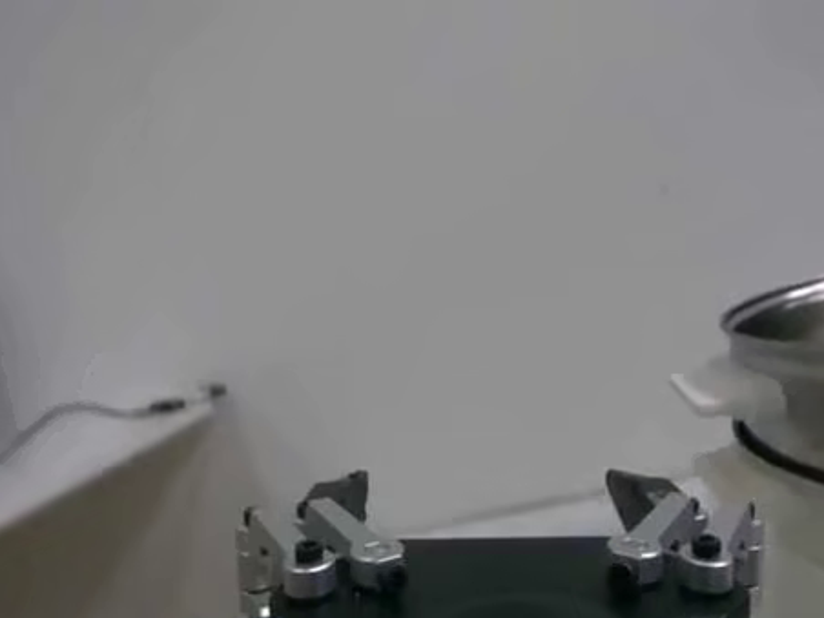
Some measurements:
A ruler laid along the matt cream plastic handle located at (x=721, y=387) would read about 2.3 inches.
Measured from the camera, the matt cream plastic handle located at (x=721, y=387) is 13.1 inches away.
